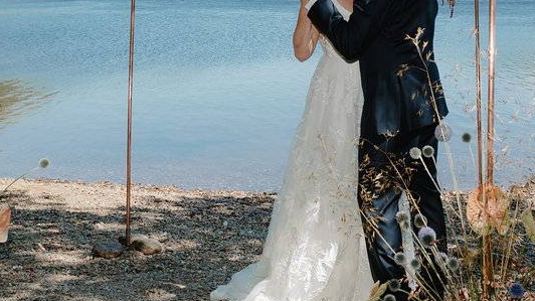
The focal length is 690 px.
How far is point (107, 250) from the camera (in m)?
5.148
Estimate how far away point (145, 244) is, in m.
5.297
